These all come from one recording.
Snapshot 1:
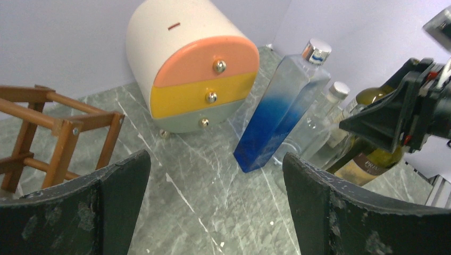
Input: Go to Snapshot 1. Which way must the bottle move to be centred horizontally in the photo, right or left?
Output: left
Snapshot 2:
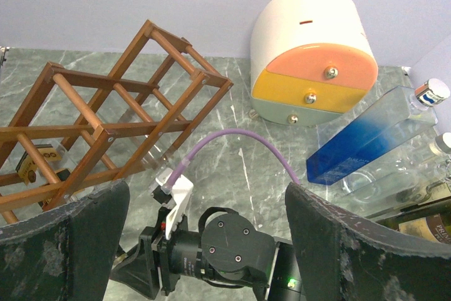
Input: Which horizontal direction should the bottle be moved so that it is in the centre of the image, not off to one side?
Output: left
